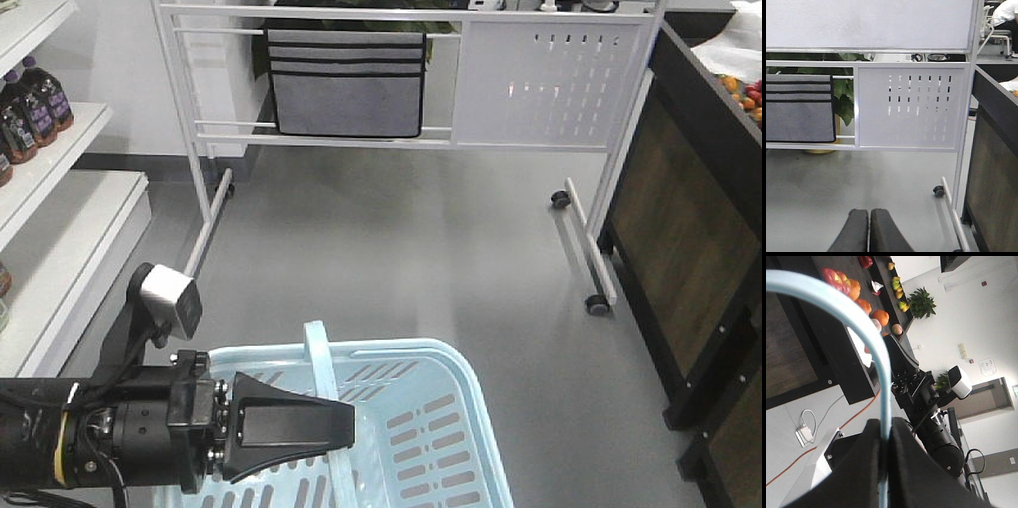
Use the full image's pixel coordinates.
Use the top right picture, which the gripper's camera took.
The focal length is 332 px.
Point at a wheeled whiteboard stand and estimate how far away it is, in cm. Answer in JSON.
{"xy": [815, 27], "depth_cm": 124.0}
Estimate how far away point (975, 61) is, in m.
1.25
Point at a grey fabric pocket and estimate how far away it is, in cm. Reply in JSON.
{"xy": [785, 107], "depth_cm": 137.3}
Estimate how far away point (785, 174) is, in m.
2.06
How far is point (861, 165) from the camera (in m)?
2.16
